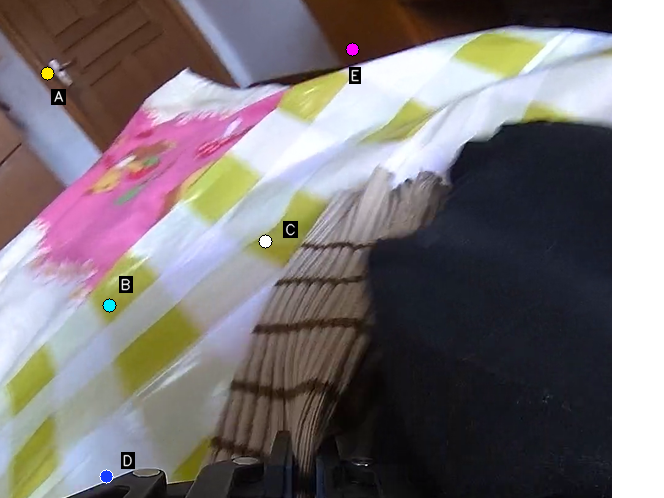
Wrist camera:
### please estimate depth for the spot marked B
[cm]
32.9 cm

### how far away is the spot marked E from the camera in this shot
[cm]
114.9 cm

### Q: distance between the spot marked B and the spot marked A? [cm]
241.2 cm

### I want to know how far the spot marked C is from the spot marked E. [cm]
102.8 cm

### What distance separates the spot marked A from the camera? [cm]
210.0 cm

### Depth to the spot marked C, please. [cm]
28.5 cm

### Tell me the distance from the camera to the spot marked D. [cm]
18.6 cm

